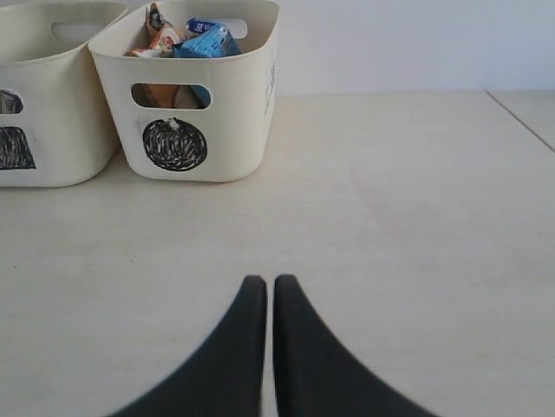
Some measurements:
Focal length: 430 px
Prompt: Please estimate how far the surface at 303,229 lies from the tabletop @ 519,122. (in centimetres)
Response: 37.7 centimetres

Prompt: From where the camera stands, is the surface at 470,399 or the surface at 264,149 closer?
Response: The closer one is the surface at 470,399.

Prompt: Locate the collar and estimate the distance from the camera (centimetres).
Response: This photo doesn't show any collar.

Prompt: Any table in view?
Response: Yes.

